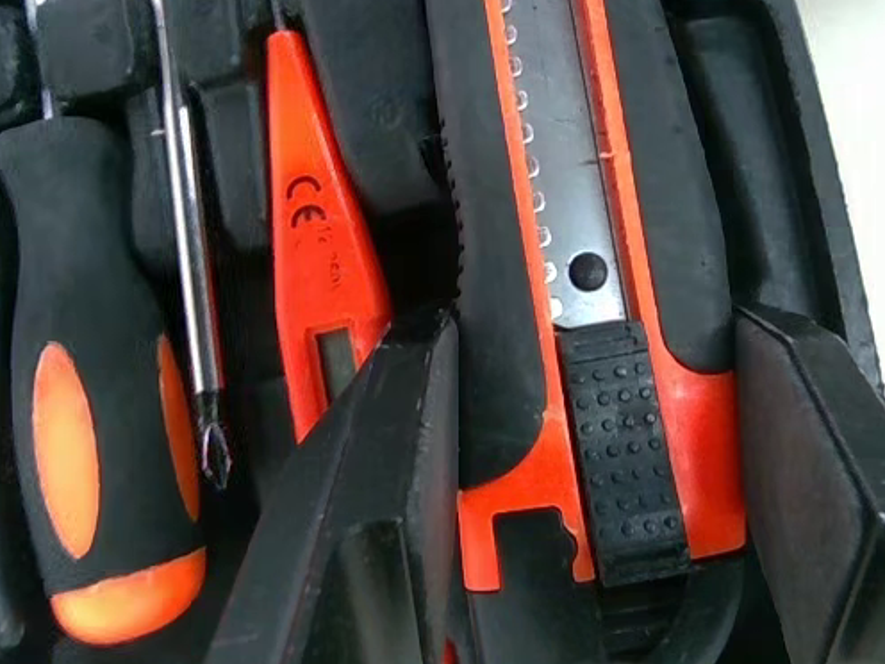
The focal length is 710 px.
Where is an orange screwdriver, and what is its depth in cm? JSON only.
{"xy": [332, 300], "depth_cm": 10.7}
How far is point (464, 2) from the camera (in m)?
0.11
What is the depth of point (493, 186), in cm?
10.0
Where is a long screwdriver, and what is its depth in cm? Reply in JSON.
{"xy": [102, 439], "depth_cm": 10.5}
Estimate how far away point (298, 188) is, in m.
0.11
